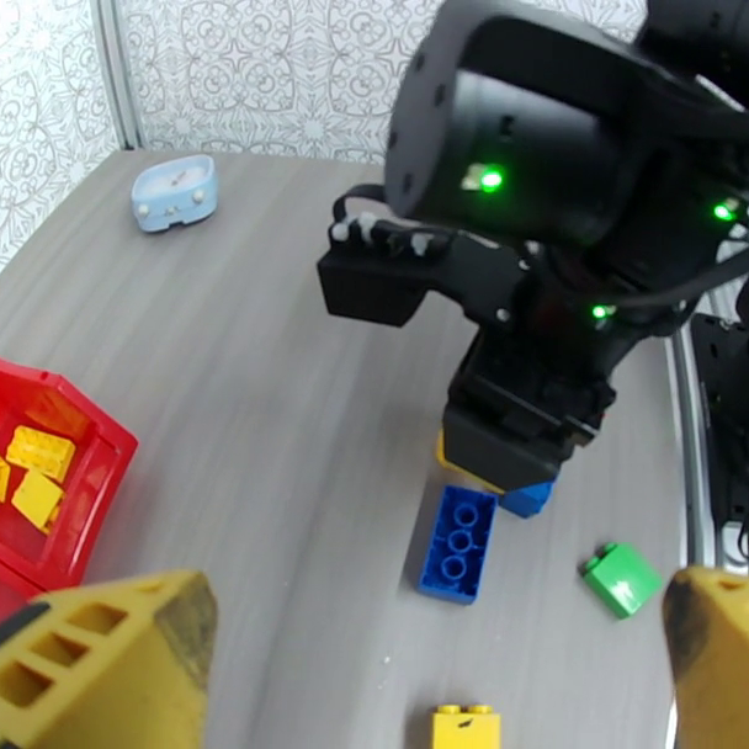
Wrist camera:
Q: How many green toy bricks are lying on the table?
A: One
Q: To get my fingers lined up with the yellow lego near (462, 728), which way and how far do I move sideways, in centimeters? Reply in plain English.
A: Best guess: 1.4 cm right.
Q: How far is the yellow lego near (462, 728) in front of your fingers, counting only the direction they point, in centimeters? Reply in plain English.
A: Approx. 3.5 cm.
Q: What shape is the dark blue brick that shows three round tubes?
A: It is a rectangular block, longer than it is wide.
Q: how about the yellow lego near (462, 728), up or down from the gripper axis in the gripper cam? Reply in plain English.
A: Down from the camera's view.
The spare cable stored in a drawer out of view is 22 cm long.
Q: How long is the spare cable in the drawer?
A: 22 cm
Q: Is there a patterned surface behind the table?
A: Yes, there is.
